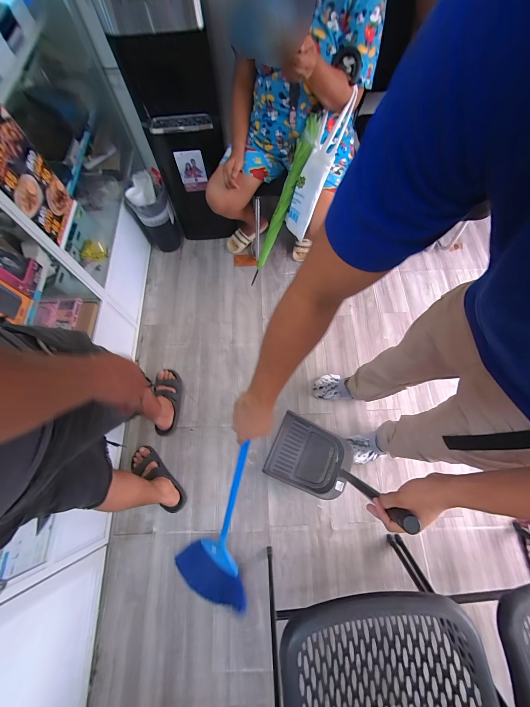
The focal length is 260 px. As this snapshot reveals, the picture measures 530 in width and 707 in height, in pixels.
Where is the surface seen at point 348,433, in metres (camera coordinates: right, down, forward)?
(0.360, 0.347, 1.126)

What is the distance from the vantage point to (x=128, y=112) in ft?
3.295

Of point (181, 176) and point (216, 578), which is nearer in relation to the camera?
point (216, 578)

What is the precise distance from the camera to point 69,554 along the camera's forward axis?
786mm

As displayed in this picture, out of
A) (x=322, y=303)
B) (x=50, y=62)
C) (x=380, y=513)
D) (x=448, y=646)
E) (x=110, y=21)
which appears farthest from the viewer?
(x=50, y=62)

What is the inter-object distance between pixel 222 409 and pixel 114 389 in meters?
0.780

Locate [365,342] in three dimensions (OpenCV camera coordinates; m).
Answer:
(0.496, -0.054, 1.286)

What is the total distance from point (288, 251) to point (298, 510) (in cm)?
127.4

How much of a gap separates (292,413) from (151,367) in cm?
66.4

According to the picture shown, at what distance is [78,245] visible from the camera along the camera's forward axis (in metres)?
1.033

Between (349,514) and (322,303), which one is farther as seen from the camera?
(349,514)

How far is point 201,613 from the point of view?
0.922 meters

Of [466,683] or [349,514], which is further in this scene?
[349,514]

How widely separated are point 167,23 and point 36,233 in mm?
679

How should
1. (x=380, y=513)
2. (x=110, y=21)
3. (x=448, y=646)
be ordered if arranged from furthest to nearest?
(x=110, y=21) > (x=448, y=646) > (x=380, y=513)

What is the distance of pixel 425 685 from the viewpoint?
0.540 m

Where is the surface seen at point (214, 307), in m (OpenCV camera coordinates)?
(-0.262, -0.237, 1.352)

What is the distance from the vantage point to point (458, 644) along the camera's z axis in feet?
1.793

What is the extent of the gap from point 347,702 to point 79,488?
0.719 metres

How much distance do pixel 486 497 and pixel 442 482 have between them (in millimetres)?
58

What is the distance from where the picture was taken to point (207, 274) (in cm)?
142.5

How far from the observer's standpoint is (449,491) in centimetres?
39.9

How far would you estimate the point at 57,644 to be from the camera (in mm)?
865
